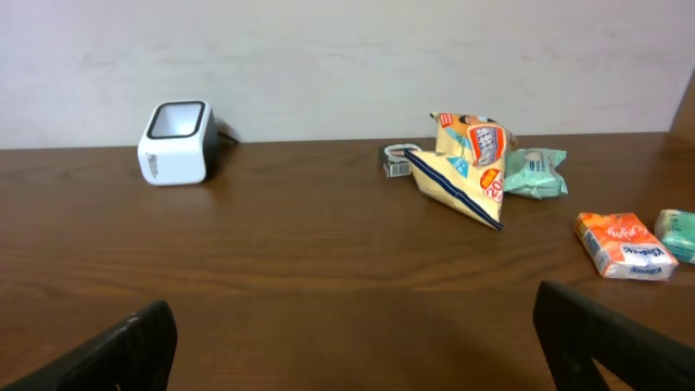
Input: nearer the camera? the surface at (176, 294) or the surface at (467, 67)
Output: the surface at (176, 294)
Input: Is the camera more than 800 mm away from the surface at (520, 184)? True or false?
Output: false
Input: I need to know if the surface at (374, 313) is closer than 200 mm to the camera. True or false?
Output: false
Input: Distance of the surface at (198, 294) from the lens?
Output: approximately 323 mm
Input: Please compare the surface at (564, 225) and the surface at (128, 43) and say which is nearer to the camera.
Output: the surface at (564, 225)
